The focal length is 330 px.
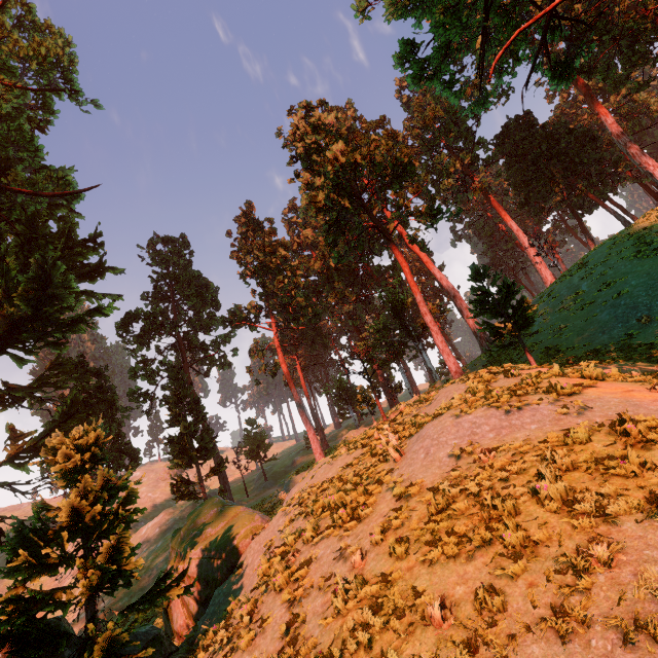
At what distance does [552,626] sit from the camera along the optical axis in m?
3.78

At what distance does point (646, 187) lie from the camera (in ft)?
161

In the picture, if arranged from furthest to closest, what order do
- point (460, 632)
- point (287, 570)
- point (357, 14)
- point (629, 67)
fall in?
point (629, 67) → point (357, 14) → point (287, 570) → point (460, 632)

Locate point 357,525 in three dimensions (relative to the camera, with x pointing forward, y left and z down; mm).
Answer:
(7895, -678, 4724)

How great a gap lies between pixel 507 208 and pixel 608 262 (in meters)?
58.1

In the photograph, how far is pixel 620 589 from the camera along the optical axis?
3768mm

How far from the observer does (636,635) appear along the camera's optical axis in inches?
131

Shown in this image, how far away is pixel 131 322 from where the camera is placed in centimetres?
3462

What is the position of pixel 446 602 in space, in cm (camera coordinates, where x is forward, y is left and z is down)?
(470, -168, 392)

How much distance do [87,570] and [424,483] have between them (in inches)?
371

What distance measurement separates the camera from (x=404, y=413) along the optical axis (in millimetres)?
16156

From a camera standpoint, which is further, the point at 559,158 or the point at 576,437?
the point at 559,158

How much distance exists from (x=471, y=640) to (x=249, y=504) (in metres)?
37.9

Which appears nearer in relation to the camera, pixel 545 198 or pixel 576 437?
pixel 576 437

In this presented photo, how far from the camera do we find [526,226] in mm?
67812

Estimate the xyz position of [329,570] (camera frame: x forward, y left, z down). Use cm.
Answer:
(715, -1, 524)

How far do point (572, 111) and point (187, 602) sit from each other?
7722 centimetres

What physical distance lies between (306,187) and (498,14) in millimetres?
15782

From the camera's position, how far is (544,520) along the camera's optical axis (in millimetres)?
5082

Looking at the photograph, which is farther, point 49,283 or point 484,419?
point 49,283

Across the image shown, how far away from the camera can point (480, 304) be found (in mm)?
17344

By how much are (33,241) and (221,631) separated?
2979cm

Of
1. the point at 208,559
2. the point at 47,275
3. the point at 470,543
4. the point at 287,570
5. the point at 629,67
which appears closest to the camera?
the point at 470,543
